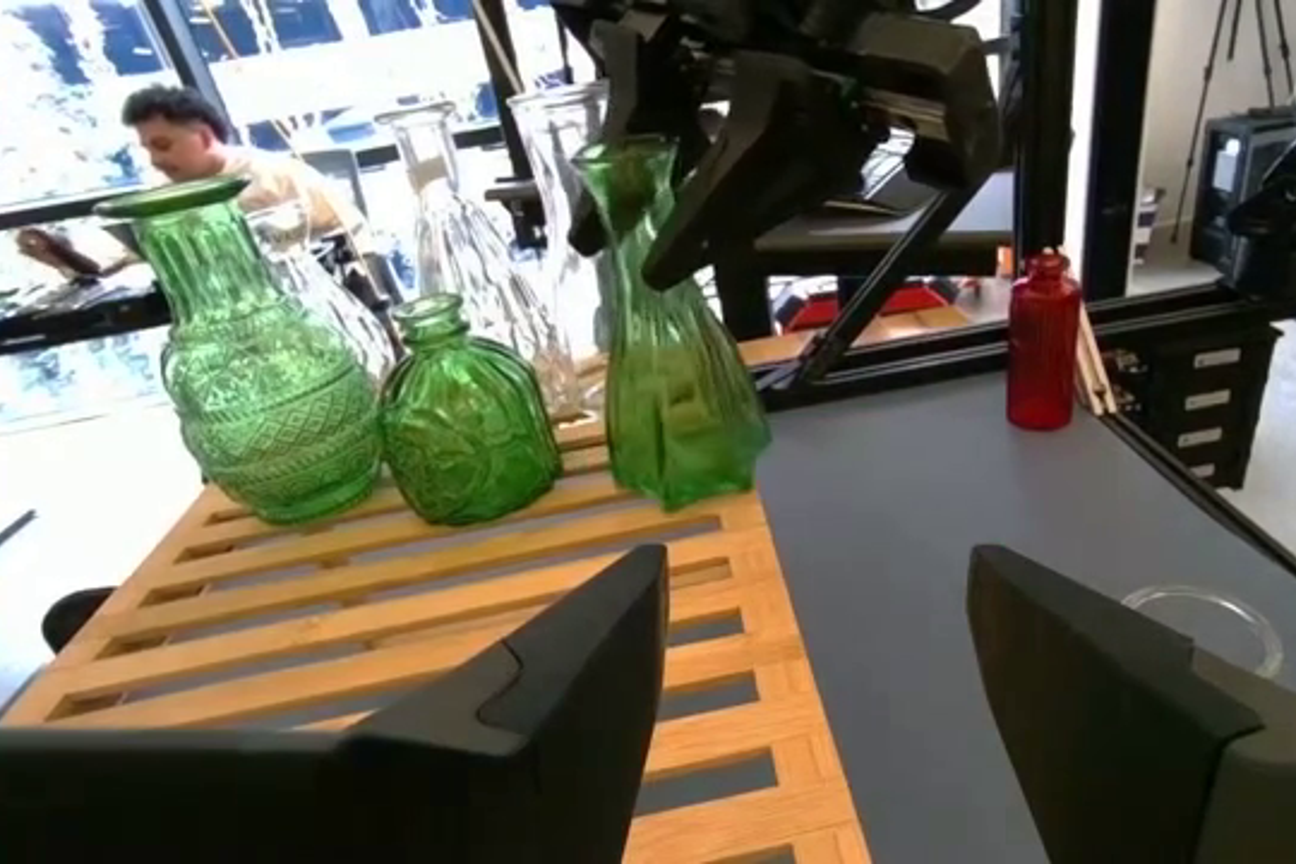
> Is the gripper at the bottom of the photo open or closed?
The gripper is open.
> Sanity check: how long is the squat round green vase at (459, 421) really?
Roughly 9 centimeters.
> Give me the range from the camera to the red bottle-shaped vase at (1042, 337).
Approximately 60 centimeters.
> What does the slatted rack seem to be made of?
Light-coloured wood, possibly bamboo
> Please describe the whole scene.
Several green and clear glass vases stand together on a slatted platform, with a red glass bottle off to the right on a grey tabletop. Black robotic equipment reaches in from above, near one of the green vases. In the background, a person with dark hair sits by bright windows.
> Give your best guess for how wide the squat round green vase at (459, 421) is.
That'd be about 6 centimeters.
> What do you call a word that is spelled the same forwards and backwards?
A palindrome
